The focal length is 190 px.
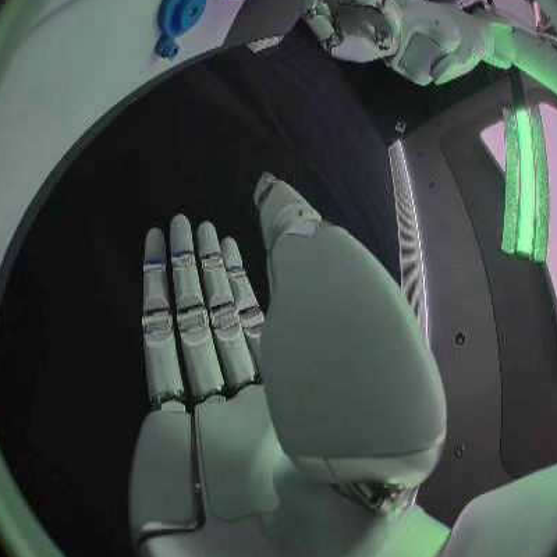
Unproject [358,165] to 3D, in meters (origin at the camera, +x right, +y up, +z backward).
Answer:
(0.635, 0.728, -1.313)

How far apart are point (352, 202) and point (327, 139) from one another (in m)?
0.375

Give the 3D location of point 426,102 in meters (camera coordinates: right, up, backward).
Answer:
(2.071, 1.999, -1.676)

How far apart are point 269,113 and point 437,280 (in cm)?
158.9

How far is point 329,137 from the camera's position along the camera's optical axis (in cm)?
109.8

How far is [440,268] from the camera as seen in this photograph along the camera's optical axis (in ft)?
4.046

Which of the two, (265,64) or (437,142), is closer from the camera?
(265,64)

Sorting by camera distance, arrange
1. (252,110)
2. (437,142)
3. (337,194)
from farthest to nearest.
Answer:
1. (437,142)
2. (337,194)
3. (252,110)

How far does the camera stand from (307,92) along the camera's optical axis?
1.056 m

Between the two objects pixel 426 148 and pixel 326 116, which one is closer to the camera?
pixel 326 116

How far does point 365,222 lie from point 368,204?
184 mm

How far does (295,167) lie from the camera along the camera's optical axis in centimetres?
81.5

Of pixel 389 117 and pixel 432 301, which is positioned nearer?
pixel 432 301

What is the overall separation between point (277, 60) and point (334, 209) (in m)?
0.930

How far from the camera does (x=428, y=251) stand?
1.374 metres

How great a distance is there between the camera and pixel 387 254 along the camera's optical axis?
1.336m

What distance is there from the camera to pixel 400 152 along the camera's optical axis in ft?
6.653

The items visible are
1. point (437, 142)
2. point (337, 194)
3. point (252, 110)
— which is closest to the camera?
point (252, 110)

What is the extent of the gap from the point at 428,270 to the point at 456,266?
0.253m

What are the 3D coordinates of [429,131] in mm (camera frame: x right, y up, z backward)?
(2023, 1591, -1722)

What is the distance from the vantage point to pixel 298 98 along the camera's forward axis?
3.187 feet

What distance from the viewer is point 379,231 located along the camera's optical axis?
1303 millimetres

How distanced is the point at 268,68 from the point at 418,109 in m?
2.430
